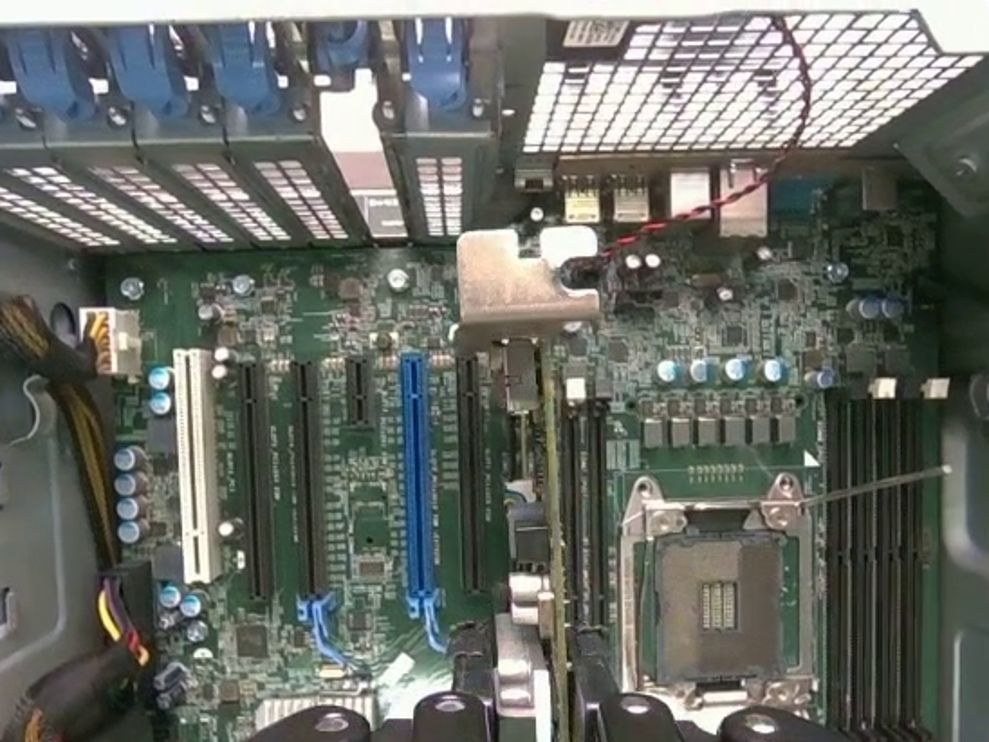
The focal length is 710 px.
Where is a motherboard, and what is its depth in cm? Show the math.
Pixel: (334, 473)
Edges: (117, 490), (937, 452)
Span in pixels = sqrt((937 - 117)^2 + (490 - 452)^2) = 821 px
Actual span: about 31.7 cm
Depth = focal length * actual span / span in pixels = 710 * 31.7 / 821 = 27.4 cm
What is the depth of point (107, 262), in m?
0.266
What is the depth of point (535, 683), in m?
0.128
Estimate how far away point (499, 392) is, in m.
0.272
